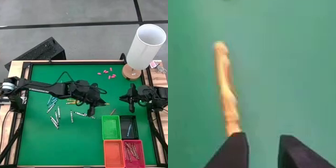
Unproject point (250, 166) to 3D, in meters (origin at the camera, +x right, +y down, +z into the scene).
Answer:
(-0.001, 0.053, 0.225)

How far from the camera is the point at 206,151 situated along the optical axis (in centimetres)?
23.1

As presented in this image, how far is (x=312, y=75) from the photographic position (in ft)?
0.892

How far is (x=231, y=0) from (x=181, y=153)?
15.6 cm

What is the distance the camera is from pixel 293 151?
0.094 metres

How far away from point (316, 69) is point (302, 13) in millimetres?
64

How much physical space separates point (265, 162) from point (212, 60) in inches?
3.73

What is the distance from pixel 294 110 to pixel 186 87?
0.267 ft

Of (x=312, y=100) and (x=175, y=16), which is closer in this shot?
(x=312, y=100)

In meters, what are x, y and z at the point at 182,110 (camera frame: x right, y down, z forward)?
(-0.050, 0.019, 0.251)

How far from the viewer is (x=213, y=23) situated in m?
0.306

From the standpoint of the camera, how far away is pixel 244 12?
31.5 cm

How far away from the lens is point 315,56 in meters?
0.284

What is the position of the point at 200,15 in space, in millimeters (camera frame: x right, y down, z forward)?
(-46, -60, 312)

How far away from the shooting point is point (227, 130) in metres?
0.238

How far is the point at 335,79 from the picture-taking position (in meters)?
0.270

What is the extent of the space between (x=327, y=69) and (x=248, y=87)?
0.209 ft

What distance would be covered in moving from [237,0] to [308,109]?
129mm

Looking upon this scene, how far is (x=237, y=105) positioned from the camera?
254 millimetres
